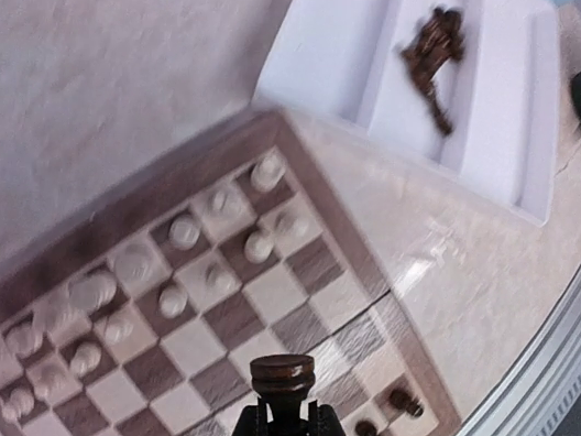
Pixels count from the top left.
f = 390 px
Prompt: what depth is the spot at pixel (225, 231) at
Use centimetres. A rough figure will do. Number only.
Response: 23

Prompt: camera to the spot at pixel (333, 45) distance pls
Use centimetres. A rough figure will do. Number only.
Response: 29

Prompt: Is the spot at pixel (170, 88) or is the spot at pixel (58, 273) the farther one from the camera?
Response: spot at pixel (170, 88)

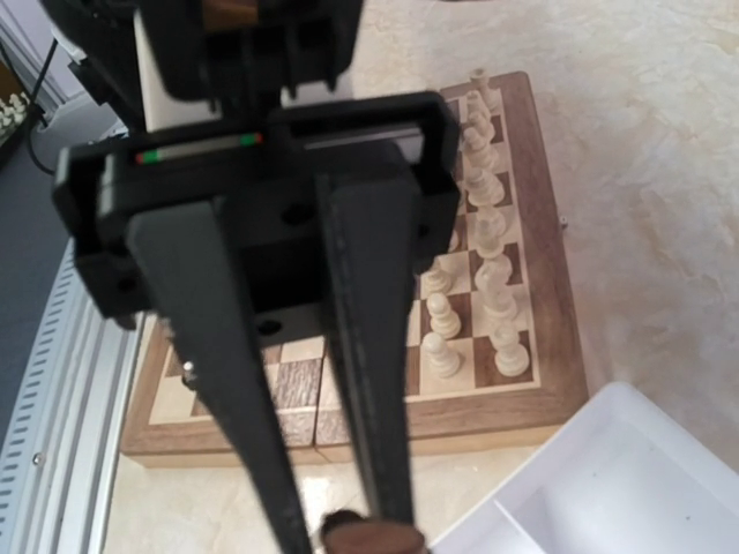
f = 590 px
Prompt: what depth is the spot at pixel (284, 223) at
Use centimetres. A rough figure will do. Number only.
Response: 13

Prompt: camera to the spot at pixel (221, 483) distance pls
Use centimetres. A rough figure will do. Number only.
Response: 35

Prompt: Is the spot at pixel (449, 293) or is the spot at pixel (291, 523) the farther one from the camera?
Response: spot at pixel (449, 293)

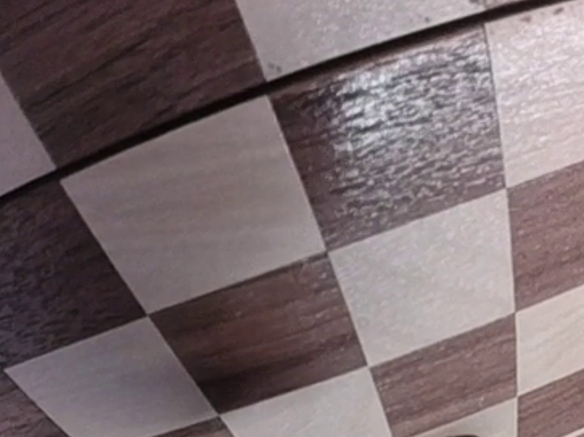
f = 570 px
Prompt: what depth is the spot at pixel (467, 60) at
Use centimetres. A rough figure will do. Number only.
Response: 7

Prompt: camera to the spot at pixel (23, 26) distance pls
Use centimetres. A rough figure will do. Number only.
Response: 6

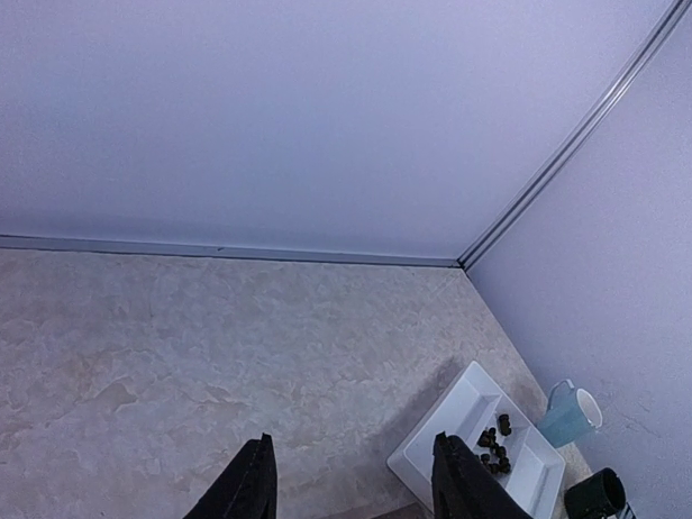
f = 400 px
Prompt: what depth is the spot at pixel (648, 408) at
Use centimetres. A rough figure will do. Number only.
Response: 62

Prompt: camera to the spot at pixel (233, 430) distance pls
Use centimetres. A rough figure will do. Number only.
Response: 38

